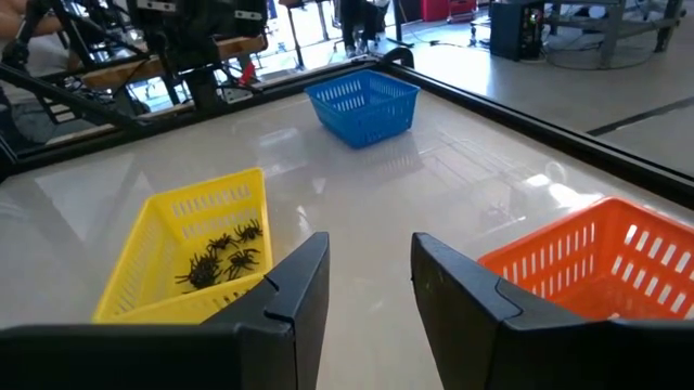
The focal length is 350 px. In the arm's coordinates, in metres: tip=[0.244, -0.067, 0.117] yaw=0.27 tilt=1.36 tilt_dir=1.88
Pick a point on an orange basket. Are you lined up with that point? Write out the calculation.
Orange basket: pixel (607, 260)
Where the gripper would land if lowered straight down: below the image
Offset right in the image ≈ 0.147 m
Offset up in the image ≈ 0.090 m
Image right, in the arm's axes = (cos(yaw), sin(yaw)) = (cos(0.27), sin(0.27)) = (0.964, 0.267)
Image up, in the arm's axes = (-sin(yaw), cos(yaw)) = (-0.267, 0.964)
Move = offset right · image right + offset up · image up = 0.147 · (0.964, 0.267) + 0.090 · (-0.267, 0.964) = (0.118, 0.126) m
Goal = tip + move = (0.244, -0.067) + (0.118, 0.126) = (0.362, 0.059) m
Length of the move = √(0.118² + 0.126²) = 0.173 m
Lined up (within 0.02 m)? 0.173 ≥ 0.02, so no
